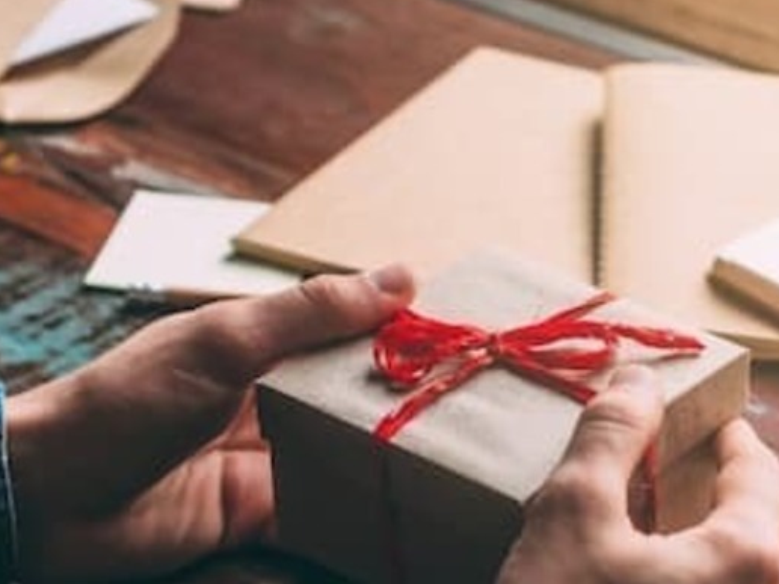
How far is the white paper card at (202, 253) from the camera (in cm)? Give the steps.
Edges: (92, 261), (299, 279)
Actual span ≈ 8.3 cm
Apparent span = √((299 − 92)² + (279 − 261)²) = 208 px
Focal length ≈ 3140 px
Distance from the camera = focal length × actual span / apparent span = 3140 × 8.3 / 208 = 125.3 cm
